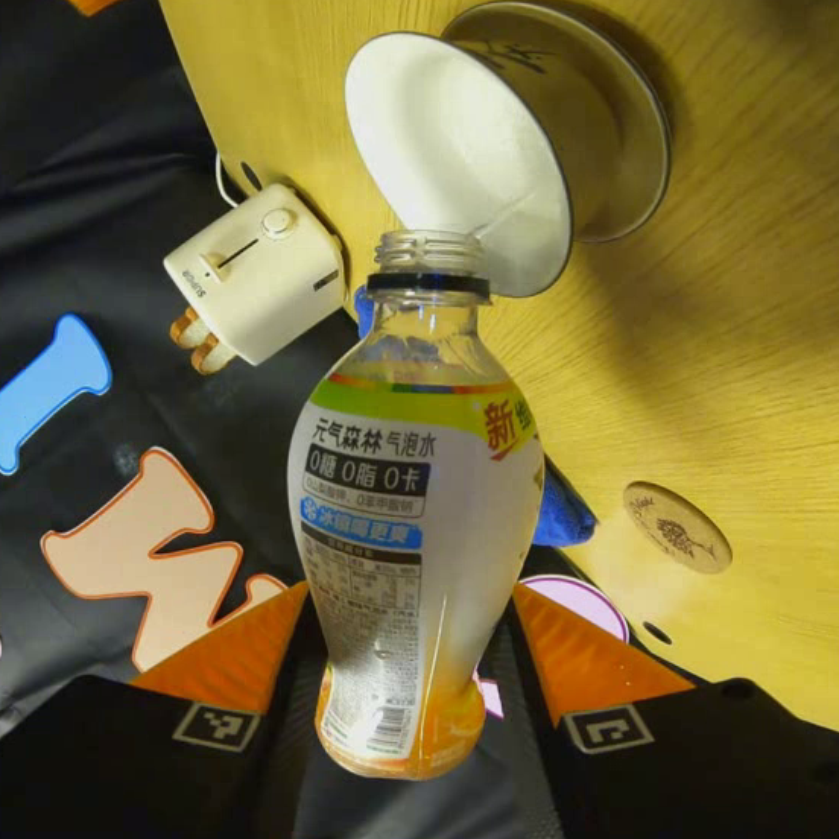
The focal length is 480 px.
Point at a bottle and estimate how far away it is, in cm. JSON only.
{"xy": [418, 447], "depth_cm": 8.4}
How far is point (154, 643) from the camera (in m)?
0.51
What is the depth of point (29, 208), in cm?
59.0
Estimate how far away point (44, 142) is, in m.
0.55
